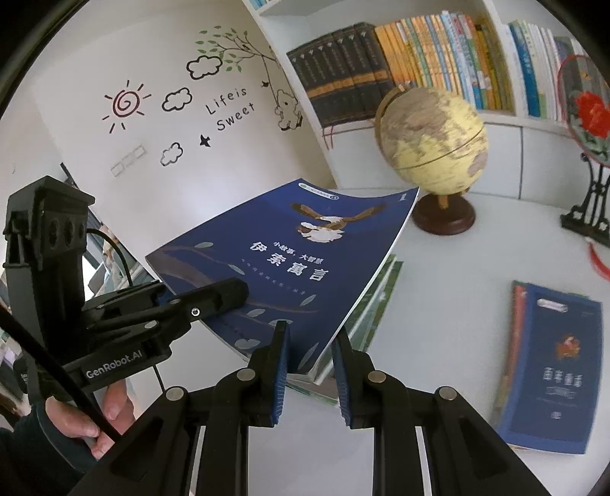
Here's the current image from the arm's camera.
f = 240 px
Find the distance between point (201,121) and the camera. It's 1240mm away.
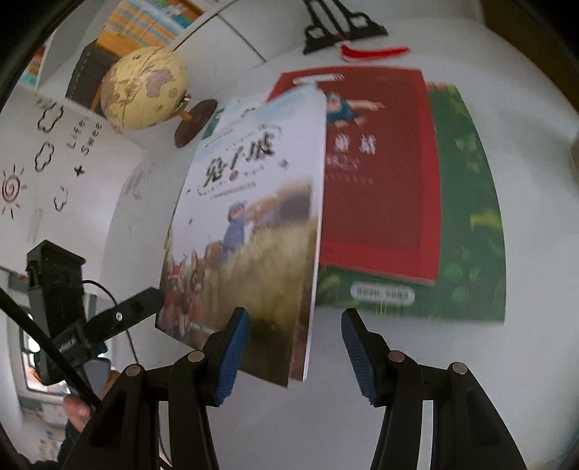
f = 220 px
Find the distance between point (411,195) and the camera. It's 119mm away.
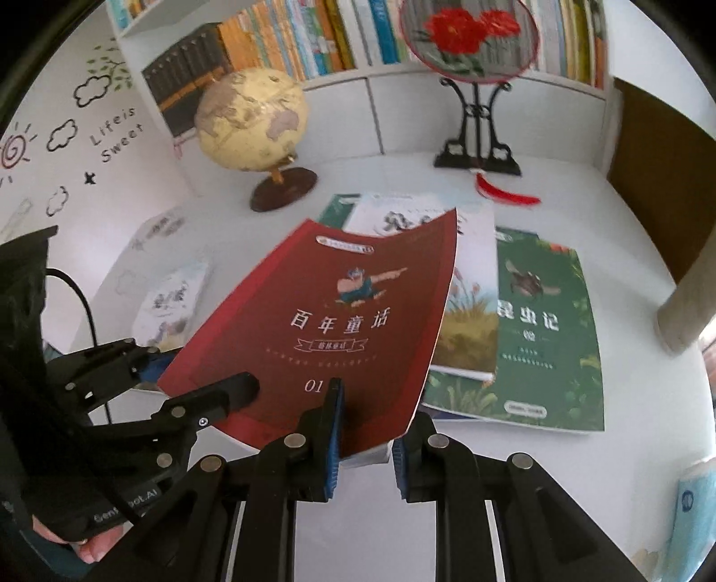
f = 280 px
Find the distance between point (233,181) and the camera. It's 563mm away.
